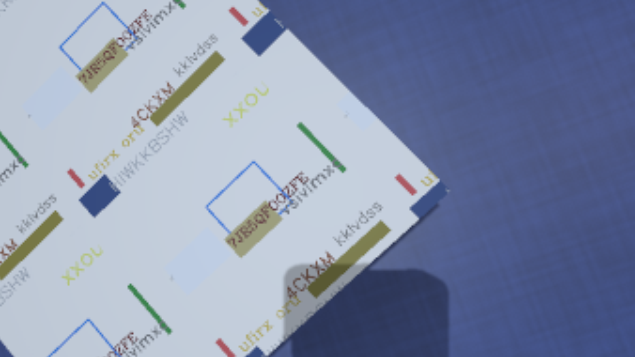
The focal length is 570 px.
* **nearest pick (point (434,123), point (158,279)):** point (158,279)
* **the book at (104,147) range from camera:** 21 cm
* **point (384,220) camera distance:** 20 cm
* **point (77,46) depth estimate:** 21 cm
